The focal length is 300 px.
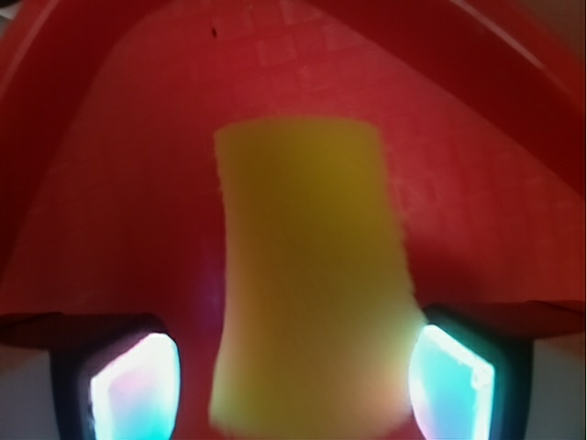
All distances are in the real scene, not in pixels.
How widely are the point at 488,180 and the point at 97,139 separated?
100mm

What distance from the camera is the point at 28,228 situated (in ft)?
0.249

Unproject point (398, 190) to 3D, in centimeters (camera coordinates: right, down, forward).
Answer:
(3.0, -0.9, 7.6)

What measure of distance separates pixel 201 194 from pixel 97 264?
0.109 ft

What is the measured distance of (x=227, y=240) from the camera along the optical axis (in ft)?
0.250

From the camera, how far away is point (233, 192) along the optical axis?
7.5 cm

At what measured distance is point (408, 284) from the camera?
3.04 inches

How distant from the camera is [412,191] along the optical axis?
76mm

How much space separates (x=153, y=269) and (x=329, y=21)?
0.251 ft

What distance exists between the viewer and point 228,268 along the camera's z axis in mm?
77

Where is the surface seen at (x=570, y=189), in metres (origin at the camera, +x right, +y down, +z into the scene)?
(0.081, -0.010, 0.076)

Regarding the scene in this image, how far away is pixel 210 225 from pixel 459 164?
0.065 m

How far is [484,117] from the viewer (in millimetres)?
74

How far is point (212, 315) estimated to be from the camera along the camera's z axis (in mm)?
79

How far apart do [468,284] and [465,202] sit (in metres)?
0.022

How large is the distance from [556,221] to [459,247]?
3.0cm

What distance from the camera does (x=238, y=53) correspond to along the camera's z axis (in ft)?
0.238

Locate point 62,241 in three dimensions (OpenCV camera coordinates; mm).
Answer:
(-57, 5, 77)
